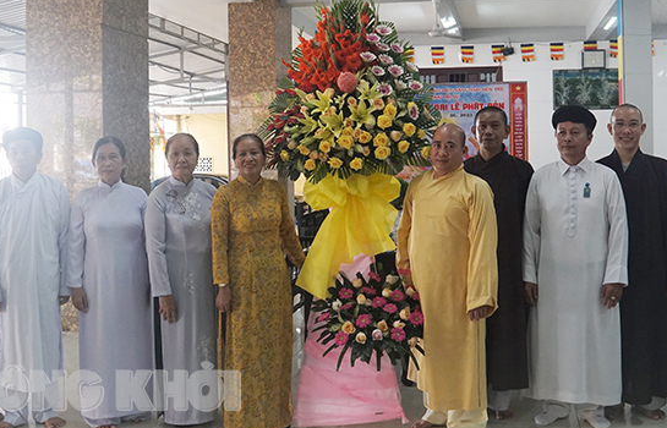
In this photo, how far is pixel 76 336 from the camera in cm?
558

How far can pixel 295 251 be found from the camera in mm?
3618

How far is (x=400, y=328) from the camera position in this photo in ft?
10.8

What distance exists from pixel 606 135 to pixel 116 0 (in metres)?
10.6

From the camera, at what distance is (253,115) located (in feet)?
31.9

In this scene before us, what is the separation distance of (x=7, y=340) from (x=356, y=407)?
6.07 feet

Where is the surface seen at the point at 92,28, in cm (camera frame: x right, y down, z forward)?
(-191, -148, 543)

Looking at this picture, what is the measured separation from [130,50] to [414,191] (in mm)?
3441

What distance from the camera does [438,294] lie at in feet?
10.8

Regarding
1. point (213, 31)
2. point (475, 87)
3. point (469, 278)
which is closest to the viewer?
point (469, 278)

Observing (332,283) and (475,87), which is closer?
(332,283)

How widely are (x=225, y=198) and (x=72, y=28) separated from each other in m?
2.92

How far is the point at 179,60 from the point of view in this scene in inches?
604

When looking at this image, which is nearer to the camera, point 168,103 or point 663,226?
point 663,226

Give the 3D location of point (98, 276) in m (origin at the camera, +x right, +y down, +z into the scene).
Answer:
(-1.23, 0.33, 3.62)

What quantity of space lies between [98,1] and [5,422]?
327 centimetres

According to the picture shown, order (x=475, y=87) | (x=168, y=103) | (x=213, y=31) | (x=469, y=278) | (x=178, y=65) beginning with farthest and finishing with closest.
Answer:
(x=168, y=103) → (x=178, y=65) → (x=213, y=31) → (x=475, y=87) → (x=469, y=278)

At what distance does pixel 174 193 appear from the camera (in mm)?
3590

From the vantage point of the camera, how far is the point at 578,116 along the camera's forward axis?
3.45m

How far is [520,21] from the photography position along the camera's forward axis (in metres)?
12.9

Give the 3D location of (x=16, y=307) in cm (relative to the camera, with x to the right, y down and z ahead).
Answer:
(-163, 48, 359)

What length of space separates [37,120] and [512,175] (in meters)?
3.92
